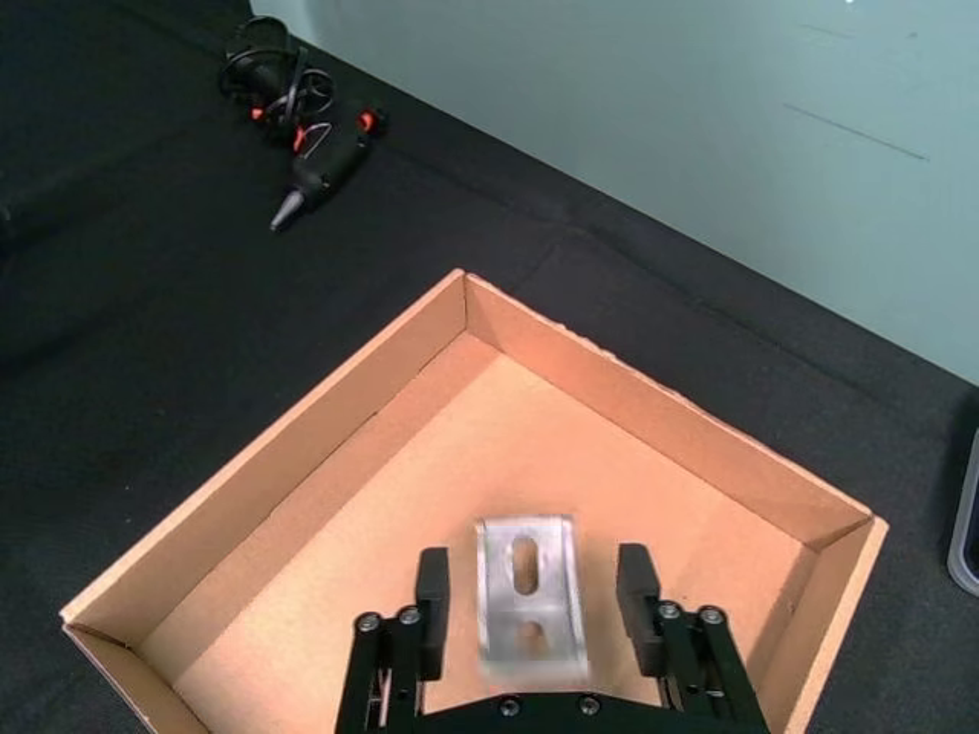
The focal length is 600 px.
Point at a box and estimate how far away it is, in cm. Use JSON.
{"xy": [474, 412], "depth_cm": 28.2}
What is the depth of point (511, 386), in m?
0.291
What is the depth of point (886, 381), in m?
0.298
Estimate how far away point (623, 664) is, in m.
0.219
